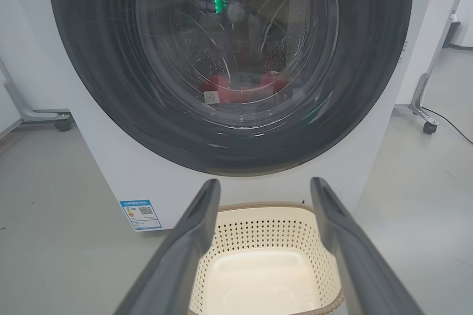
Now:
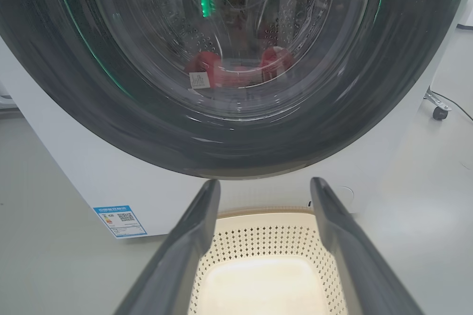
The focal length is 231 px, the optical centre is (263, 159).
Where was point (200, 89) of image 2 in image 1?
[212, 104]
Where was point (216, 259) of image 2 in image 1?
[221, 249]
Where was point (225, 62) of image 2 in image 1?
[232, 83]
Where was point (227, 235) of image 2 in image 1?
[231, 227]
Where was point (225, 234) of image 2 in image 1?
[229, 225]
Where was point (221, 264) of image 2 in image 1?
[225, 254]
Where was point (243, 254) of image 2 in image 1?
[244, 246]
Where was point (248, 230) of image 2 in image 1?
[249, 223]
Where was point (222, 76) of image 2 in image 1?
[229, 94]
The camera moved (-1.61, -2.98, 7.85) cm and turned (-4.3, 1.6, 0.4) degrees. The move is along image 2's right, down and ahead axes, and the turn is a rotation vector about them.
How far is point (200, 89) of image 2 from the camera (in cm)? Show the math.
Match in image 1: (212, 104)
Lens distortion: small
Without the rotation = (212, 104) rotated by (4.3, -1.6, -0.4) degrees = (204, 85)
Parallax in x = 204 − 200 = 4 px, too small to triangulate
Estimated depth ≈ 31.1 cm
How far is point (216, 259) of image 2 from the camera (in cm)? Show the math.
Match in image 1: (221, 249)
Lens distortion: small
Without the rotation = (221, 249) rotated by (4.3, -1.6, -0.4) degrees = (216, 230)
Parallax in y = 230 − 259 = -29 px
Pixels from centre = 230 − 159 = 71 px
Depth = (focal length × move down − pixels from centre × move ahead) ÷ parallax = (231 × (-2.98) − 71 × 7.85) ÷ (-29) = (-688.38 − 557.35) ÷ (-29) = -1245.73 ÷ (-29) = 43.0 cm
